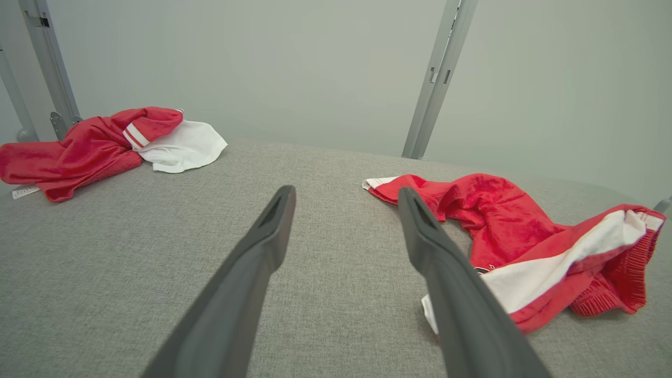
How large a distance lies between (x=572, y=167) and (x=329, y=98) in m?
0.82

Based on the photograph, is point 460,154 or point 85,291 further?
point 460,154

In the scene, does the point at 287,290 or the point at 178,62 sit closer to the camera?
the point at 287,290

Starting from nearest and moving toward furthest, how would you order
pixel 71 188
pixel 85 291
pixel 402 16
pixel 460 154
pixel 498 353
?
pixel 498 353 → pixel 85 291 → pixel 71 188 → pixel 402 16 → pixel 460 154

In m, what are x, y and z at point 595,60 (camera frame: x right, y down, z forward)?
(0.690, -0.317, 0.650)

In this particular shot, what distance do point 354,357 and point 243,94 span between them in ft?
2.24

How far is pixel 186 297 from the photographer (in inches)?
7.60

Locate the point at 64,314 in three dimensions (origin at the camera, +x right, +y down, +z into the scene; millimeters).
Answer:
(-195, 97, 169)

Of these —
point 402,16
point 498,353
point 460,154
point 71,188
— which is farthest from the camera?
point 460,154

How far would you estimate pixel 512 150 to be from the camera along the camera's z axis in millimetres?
788

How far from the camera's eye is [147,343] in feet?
0.54

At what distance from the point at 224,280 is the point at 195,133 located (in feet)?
1.24

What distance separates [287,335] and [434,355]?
0.357 feet

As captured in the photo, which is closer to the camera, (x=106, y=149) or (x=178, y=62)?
(x=106, y=149)

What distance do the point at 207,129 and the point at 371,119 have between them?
1.531ft

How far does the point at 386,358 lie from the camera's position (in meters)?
0.18

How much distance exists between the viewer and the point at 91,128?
0.31 m

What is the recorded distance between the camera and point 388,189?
32.9 centimetres

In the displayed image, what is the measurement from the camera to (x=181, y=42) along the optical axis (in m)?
0.63

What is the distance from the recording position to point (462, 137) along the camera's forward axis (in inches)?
30.28

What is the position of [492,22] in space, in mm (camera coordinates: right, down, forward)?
(381, -385, 614)

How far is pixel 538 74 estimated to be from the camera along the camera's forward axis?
0.67 metres

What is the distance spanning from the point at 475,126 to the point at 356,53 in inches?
16.11
